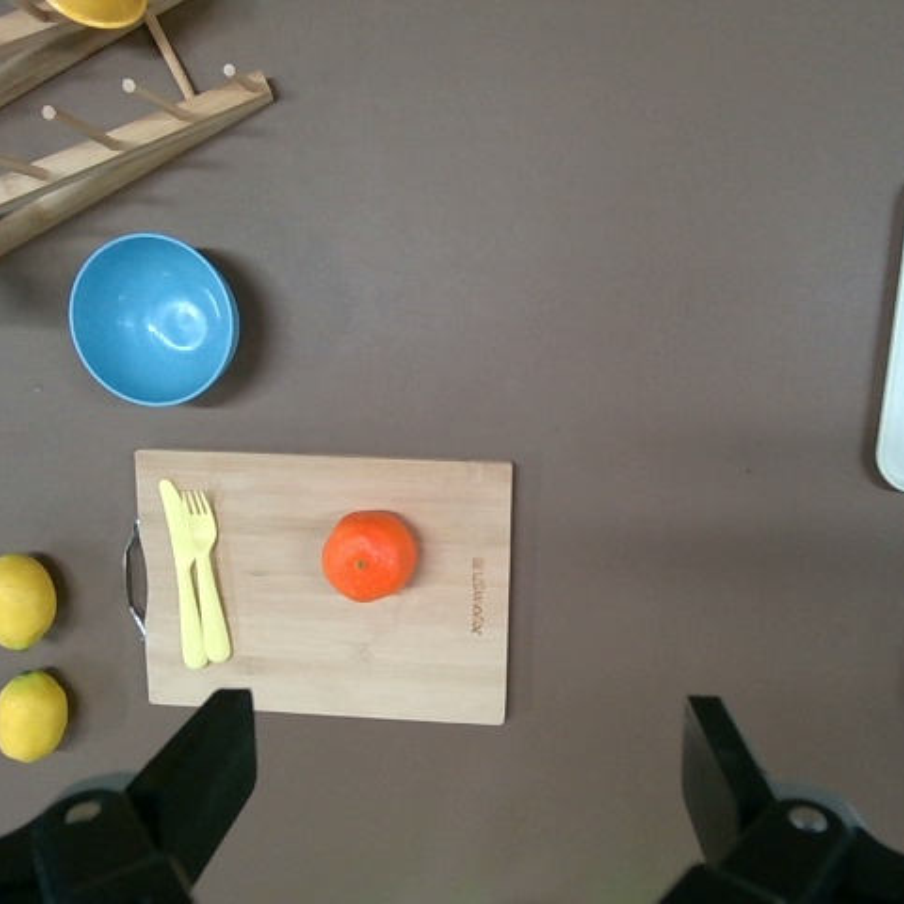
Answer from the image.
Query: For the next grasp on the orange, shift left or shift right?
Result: left
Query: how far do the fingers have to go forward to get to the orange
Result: 40.7 centimeters
